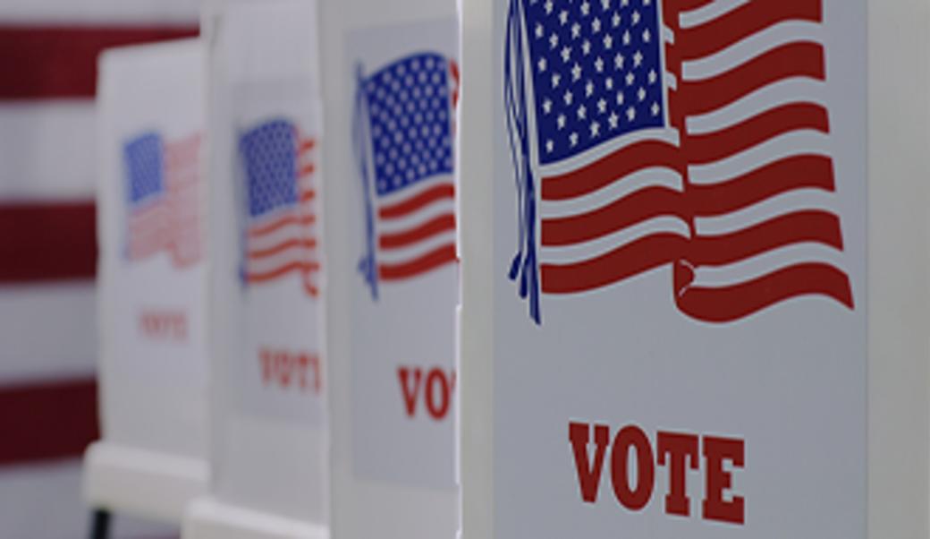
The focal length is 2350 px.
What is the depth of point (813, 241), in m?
1.169
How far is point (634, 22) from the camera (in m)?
1.242
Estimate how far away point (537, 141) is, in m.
1.296
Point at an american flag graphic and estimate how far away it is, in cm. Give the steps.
Location: (408, 166)
Edges: (403, 278), (413, 55)
Span in the image = sqrt((413 - 403)^2 + (278 - 55)^2) = 223 px
Actual span ≈ 14.6 cm
Depth = focal length * actual span / span in the image = 2350 * 14.6 / 223 = 153.9 cm
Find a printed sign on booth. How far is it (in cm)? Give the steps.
Location: (404, 254)
Edges: (404, 27), (404, 482)
Span in the image = 482 - 27 = 455 px
Actual span ≈ 29.6 cm
Depth = focal length * actual span / span in the image = 2350 * 29.6 / 455 = 152.9 cm
